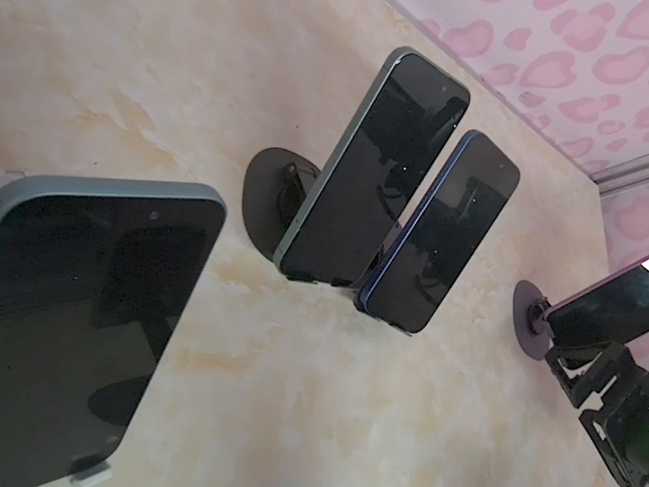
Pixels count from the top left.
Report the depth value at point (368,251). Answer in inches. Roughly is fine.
15 inches

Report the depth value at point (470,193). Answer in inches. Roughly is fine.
16 inches

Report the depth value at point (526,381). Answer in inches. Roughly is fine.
22 inches

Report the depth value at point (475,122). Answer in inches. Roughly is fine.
24 inches

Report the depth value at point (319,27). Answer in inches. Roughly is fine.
18 inches

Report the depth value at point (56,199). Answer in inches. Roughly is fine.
7 inches

